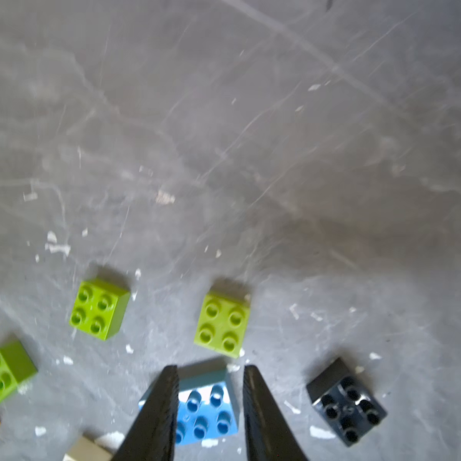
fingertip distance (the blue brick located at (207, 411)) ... 101 mm
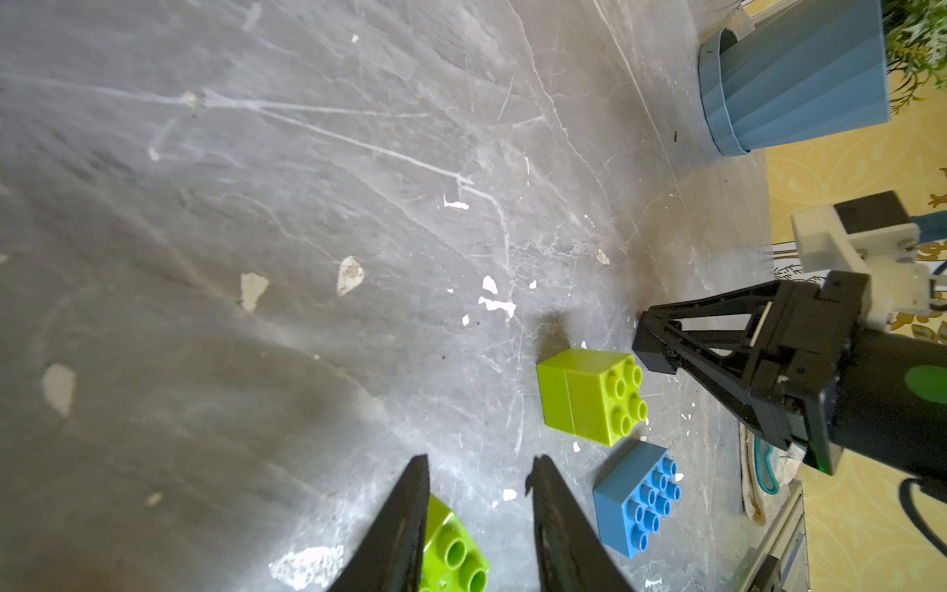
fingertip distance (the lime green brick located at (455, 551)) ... 43 mm
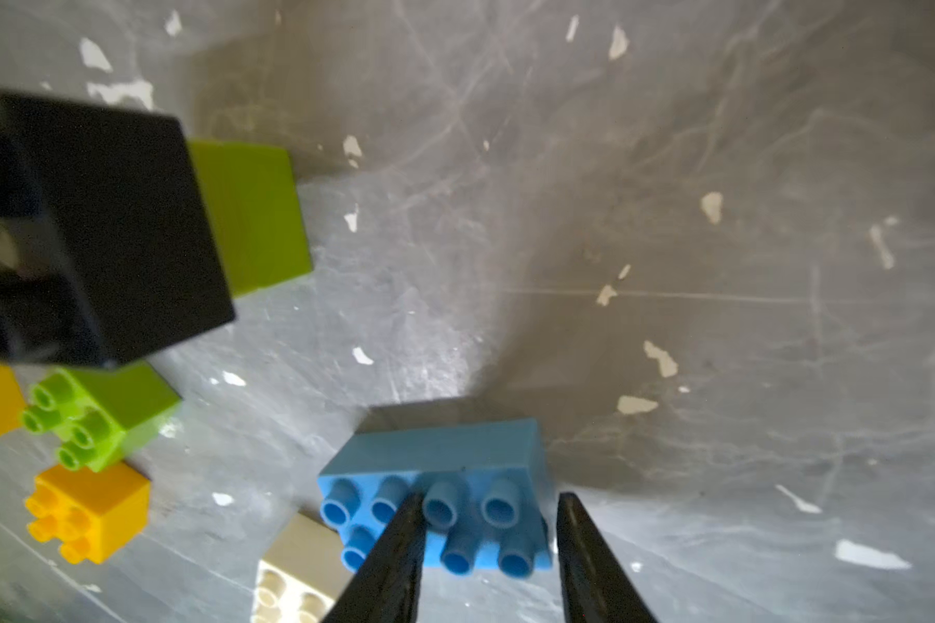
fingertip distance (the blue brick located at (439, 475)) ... 18 mm
